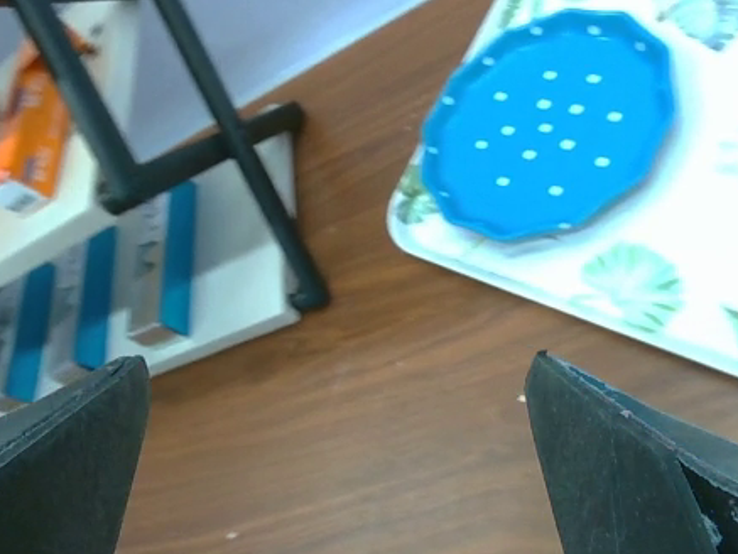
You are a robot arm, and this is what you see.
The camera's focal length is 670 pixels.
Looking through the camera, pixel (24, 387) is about 29 inches away.
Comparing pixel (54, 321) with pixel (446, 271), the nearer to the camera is pixel (446, 271).
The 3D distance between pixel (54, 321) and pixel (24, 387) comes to 4 inches.
